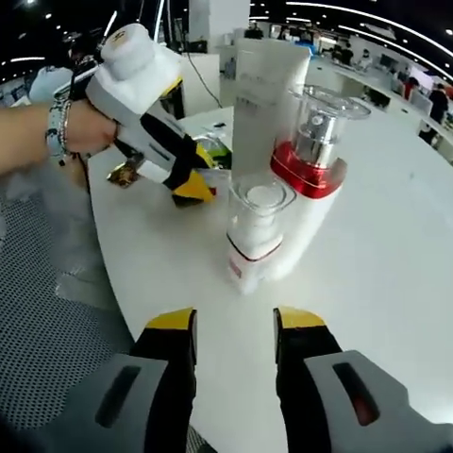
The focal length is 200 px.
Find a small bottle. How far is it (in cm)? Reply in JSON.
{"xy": [260, 195], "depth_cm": 9.4}
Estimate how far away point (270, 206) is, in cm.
9.0
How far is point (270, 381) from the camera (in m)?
0.130
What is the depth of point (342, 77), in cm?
178.0
